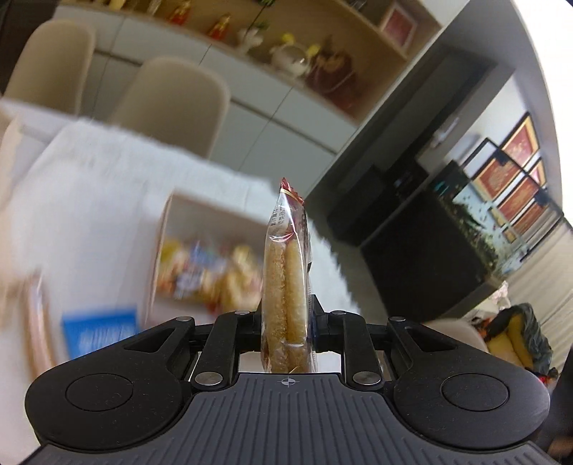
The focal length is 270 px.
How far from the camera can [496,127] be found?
1.655 m

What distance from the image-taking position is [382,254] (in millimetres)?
2221

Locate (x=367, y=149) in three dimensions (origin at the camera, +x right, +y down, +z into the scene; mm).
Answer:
(899, -973, 2758)

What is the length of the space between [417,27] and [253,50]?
0.899 metres

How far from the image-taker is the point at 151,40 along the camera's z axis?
75.1 cm

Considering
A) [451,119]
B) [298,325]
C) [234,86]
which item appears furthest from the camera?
[451,119]

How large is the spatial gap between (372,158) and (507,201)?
1609 mm

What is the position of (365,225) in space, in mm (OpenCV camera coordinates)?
(675, -101, 2242)

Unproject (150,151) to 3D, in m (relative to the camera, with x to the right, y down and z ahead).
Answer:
(-0.269, -0.171, 0.460)

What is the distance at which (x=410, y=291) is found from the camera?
189.9 centimetres

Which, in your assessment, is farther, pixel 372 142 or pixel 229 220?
pixel 372 142

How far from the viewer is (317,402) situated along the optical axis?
53 mm

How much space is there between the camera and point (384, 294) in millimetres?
2080

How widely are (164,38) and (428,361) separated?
1212mm

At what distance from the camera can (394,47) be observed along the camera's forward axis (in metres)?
0.968

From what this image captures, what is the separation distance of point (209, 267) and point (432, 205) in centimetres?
203.5

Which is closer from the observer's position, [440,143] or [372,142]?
[440,143]

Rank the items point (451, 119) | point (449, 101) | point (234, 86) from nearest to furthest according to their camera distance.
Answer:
point (234, 86) → point (451, 119) → point (449, 101)

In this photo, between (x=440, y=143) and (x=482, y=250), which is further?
(x=440, y=143)

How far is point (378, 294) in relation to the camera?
2.128 m

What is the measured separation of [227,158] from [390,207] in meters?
1.478

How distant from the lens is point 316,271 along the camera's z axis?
513 millimetres

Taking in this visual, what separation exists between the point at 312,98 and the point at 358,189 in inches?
47.80
